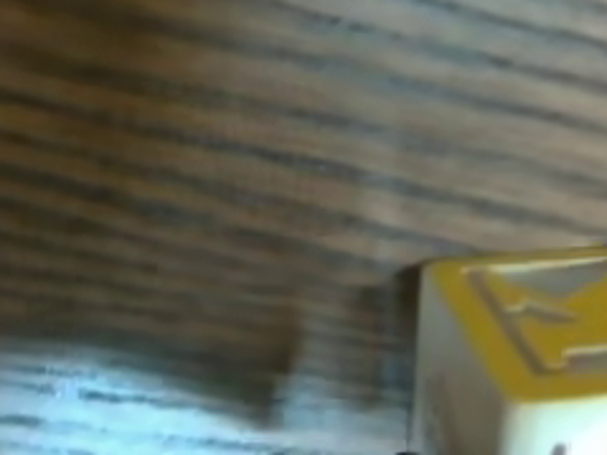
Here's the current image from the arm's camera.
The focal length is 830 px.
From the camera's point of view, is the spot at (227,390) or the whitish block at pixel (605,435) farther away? the spot at (227,390)
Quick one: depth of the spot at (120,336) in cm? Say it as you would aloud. ten centimetres
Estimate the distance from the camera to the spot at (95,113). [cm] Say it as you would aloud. nine centimetres
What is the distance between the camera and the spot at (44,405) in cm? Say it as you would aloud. ten centimetres
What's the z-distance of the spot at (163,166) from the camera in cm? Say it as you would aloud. nine centimetres
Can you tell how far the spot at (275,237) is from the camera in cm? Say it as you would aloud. ten centimetres
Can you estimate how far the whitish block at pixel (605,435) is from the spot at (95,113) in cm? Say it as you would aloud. six centimetres
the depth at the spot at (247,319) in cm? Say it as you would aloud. ten centimetres
